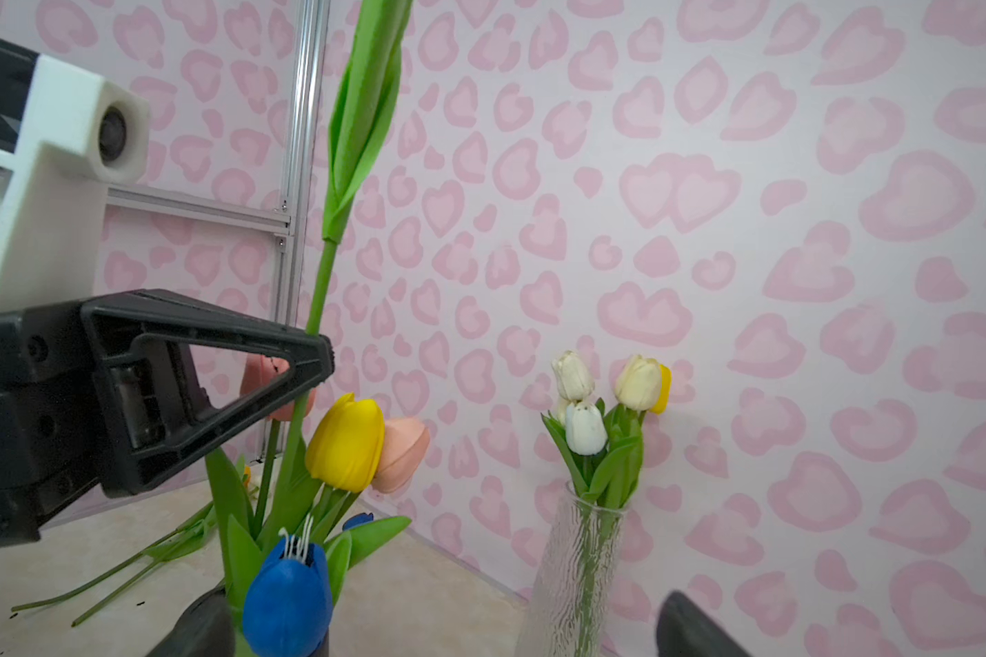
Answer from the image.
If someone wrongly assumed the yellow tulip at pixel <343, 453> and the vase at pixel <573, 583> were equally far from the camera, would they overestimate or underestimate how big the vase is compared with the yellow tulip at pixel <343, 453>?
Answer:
underestimate
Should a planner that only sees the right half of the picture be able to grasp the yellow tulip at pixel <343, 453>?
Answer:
no
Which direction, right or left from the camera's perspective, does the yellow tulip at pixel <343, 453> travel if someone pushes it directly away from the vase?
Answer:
left
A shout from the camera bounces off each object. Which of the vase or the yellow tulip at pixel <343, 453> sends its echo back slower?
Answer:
the vase
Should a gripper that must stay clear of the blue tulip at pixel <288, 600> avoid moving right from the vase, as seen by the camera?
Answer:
no
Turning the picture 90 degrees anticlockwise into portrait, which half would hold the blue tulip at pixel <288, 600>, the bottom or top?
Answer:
bottom
